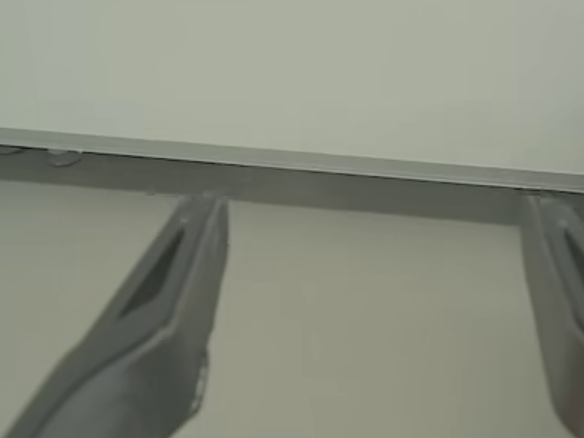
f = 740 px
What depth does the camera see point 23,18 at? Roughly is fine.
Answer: 65cm or so.
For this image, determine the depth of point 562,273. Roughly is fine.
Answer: Point 562,273 sits about 9cm away.
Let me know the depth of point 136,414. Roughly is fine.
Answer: Estimated at 8cm.
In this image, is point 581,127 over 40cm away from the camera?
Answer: yes
